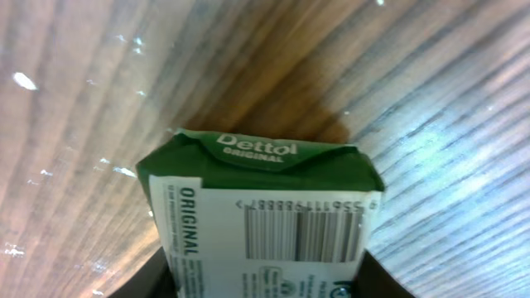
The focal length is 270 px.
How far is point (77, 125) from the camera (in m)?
0.087
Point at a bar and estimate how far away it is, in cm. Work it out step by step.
Pixel: (265, 208)
Endpoints: (154, 214), (375, 214)
Size in pixels = 375 − 154 = 221 px
Physical size ≈ 4.8 cm
Distance from the camera = focal length × physical size / size in pixels = 270 × 4.8 / 221 = 5.9 cm
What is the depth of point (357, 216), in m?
0.056
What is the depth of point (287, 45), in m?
0.070
